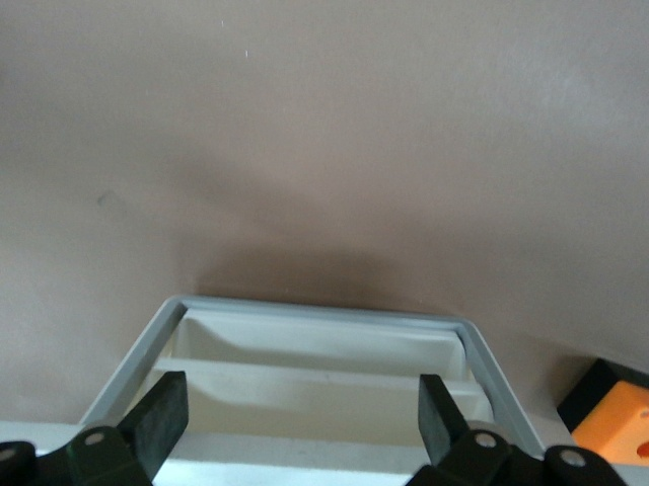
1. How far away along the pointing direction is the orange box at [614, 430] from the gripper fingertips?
17.5 cm ahead.
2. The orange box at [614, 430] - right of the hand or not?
Yes.
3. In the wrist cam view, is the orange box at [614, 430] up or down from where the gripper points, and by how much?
The orange box at [614, 430] is 11.8 cm down.
